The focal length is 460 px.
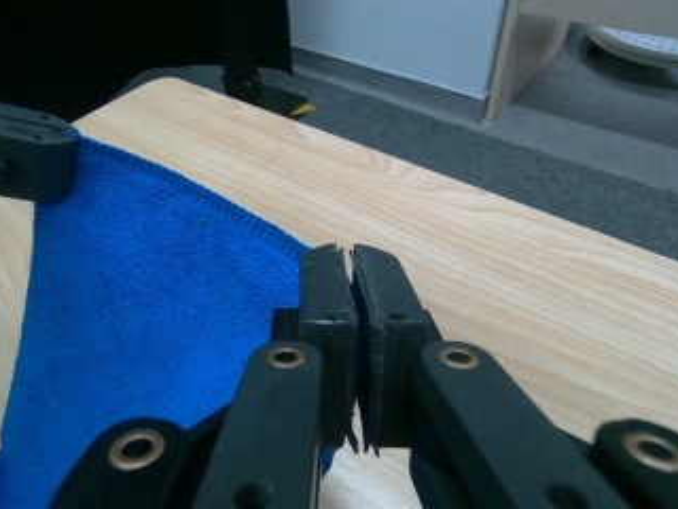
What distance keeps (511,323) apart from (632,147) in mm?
1305

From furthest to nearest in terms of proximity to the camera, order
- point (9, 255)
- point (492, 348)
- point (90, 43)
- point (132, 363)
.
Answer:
point (90, 43) > point (9, 255) > point (492, 348) > point (132, 363)

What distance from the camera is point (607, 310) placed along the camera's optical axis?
26.7 cm

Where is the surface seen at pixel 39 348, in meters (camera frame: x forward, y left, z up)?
(0.162, 0.111, -0.035)

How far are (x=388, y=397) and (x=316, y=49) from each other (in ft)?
5.81

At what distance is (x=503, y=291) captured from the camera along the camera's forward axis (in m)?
0.28

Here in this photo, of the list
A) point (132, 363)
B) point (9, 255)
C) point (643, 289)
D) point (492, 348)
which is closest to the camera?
point (132, 363)

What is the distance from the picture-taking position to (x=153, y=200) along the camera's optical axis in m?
0.14

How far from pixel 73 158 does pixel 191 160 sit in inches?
9.64

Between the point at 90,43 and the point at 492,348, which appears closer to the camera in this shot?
the point at 492,348

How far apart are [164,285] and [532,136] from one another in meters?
1.42

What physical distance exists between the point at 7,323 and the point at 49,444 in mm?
148

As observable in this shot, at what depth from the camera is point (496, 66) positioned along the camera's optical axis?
52.04 inches

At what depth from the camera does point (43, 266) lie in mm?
156

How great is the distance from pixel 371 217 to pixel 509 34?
1171 millimetres

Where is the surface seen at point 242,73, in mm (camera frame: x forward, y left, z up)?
(1496, 319, 598)

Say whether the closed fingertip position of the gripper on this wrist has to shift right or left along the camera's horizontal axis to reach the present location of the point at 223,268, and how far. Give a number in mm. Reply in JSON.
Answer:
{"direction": "left", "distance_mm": 33}

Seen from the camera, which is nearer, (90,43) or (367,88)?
(90,43)

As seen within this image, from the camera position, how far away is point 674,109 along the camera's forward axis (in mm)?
1420

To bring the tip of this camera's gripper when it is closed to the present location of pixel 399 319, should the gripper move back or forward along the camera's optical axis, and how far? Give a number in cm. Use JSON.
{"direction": "back", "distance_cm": 3.3}

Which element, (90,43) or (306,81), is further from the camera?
(306,81)

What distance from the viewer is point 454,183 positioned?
34.6 cm

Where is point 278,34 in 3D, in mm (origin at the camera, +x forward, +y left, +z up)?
(1503, 201, 724)

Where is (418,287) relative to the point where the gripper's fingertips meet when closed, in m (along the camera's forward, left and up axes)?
(0.169, -0.047, -0.013)

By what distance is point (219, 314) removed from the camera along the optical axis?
12.7cm

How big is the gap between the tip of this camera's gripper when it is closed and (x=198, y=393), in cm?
5.9

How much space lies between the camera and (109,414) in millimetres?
155
